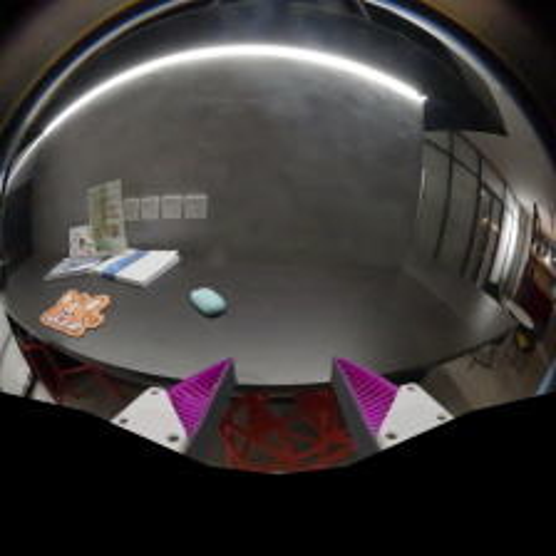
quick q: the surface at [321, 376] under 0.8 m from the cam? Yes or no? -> yes
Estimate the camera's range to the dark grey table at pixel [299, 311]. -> around 0.537 m
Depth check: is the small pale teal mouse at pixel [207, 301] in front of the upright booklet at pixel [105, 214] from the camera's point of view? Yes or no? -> yes
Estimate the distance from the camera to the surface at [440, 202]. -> around 2.431 m
